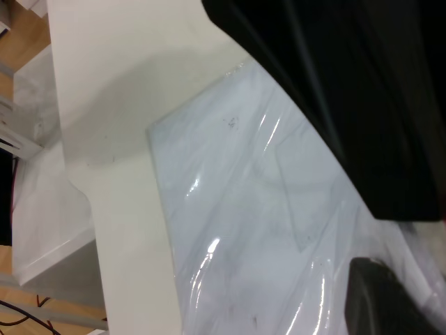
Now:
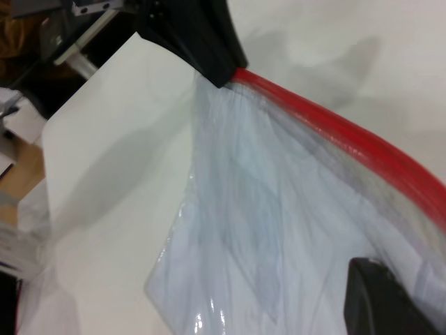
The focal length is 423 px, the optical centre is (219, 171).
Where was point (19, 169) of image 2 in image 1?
[13, 36]
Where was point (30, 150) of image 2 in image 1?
[26, 16]
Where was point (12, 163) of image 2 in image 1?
[6, 29]
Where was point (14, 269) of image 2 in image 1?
[9, 146]
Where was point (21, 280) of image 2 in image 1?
[17, 158]
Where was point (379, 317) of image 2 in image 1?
on the gripper
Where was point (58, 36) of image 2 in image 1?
out of view
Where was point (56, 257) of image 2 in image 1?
[67, 147]
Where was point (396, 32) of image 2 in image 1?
out of view
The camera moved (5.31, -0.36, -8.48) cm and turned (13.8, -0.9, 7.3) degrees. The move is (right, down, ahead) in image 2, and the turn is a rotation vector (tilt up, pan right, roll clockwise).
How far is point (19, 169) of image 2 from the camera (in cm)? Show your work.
Match in image 1: (13, 36)
Lens distortion: small
Corrected for the turn = (13, 36) rotated by (-13.8, 0.9, -7.3) degrees = (20, 168)
Shift in x = 20 - 19 = 1 px, too small to triangulate
Estimated depth: about 279.2 cm
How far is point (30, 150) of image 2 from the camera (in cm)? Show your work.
Match in image 1: (26, 16)
Lens distortion: small
Corrected for the turn = (26, 16) rotated by (-13.8, 0.9, -7.3) degrees = (32, 148)
Shift in x = 32 - 30 = 2 px, too small to triangulate
Estimated depth: about 282.7 cm
